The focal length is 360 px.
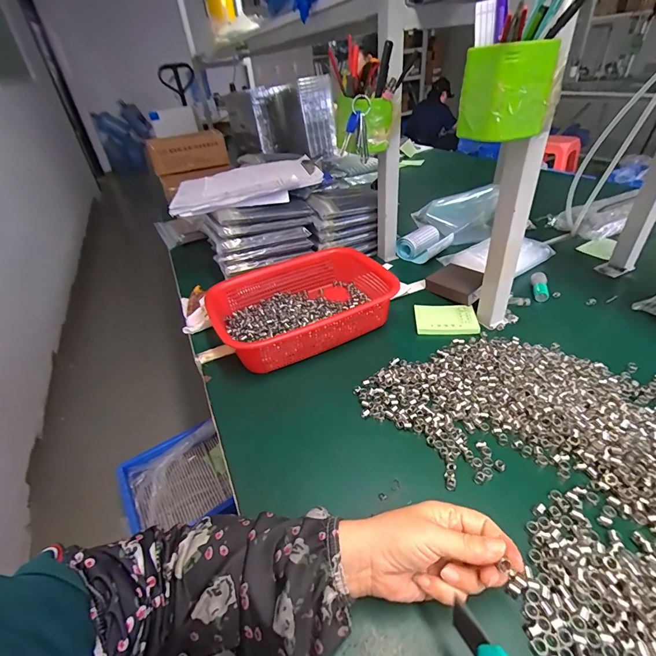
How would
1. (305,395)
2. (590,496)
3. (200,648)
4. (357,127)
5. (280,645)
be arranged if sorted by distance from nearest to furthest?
1. (280,645)
2. (200,648)
3. (590,496)
4. (305,395)
5. (357,127)

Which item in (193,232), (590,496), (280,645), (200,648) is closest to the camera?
(280,645)

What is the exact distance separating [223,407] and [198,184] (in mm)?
571

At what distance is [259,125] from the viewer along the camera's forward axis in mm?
1961

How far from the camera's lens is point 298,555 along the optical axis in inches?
10.47

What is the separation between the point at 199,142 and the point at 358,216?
36.92 inches

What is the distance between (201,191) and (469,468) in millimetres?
742

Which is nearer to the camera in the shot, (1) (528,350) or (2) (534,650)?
(2) (534,650)

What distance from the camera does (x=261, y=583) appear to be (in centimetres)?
26.9

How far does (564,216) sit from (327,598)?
0.921m

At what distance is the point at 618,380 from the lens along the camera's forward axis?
1.504 ft

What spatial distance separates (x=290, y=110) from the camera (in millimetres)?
1943

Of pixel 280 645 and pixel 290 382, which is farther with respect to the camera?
pixel 290 382

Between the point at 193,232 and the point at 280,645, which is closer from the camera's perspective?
the point at 280,645

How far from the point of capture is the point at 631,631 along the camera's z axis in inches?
10.47

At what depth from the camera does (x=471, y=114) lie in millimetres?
388

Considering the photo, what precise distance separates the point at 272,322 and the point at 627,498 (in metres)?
0.471

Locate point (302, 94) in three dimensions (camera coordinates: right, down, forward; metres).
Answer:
(-0.122, -1.131, 1.743)

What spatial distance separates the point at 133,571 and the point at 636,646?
37.0 centimetres

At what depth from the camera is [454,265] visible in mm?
687

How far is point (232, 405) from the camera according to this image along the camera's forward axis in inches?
20.08

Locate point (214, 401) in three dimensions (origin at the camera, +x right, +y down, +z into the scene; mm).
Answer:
(-161, 105, 511)

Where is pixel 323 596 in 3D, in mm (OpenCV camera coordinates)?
(-3, 200, 269)
